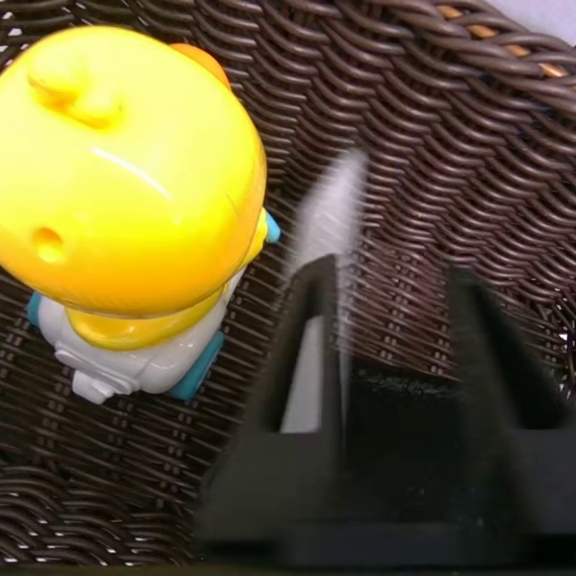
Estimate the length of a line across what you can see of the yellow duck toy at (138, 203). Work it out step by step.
Real span ≈ 4.7 cm
Edge pixels: (21, 279), (255, 129)
Span in the image = √((255 - 21)² + (279 - 129)²) = 278 px
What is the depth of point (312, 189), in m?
0.203
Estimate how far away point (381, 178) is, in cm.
18.7
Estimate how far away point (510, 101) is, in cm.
14.0
